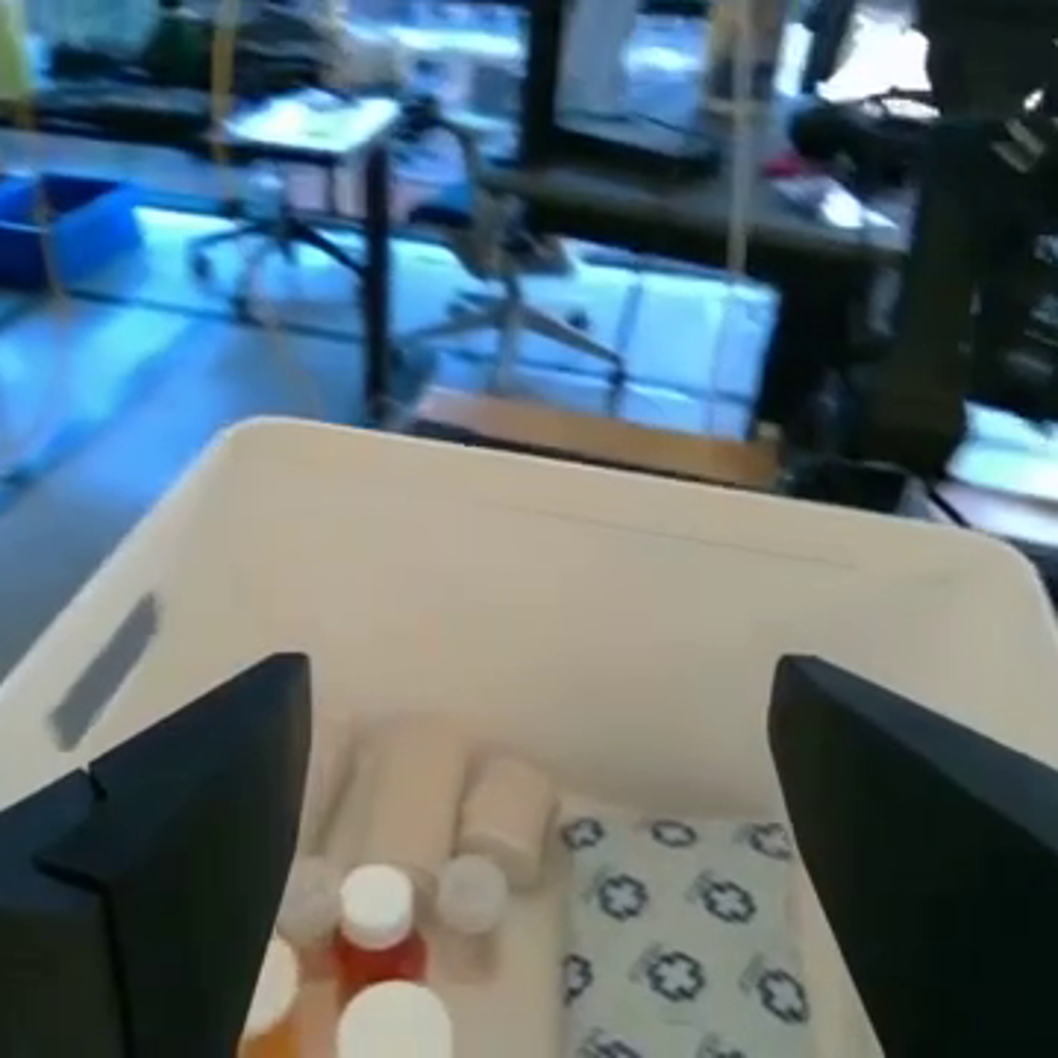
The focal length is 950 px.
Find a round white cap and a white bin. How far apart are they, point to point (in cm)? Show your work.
Round white cap: pixel (471, 883), depth ≈ 46.3 cm
White bin: pixel (571, 603), depth ≈ 48.8 cm
Difference in the image plane ≈ 14.4 cm
Depth difference = 48.8 - 46.3 = 2.5 cm
Distance = √(difference in the image plane² + depth difference²) = √(14.4² + 2.5²) = 14.6 cm
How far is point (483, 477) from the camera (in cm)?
46.3
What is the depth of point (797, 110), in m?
1.142
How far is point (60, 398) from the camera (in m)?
2.602
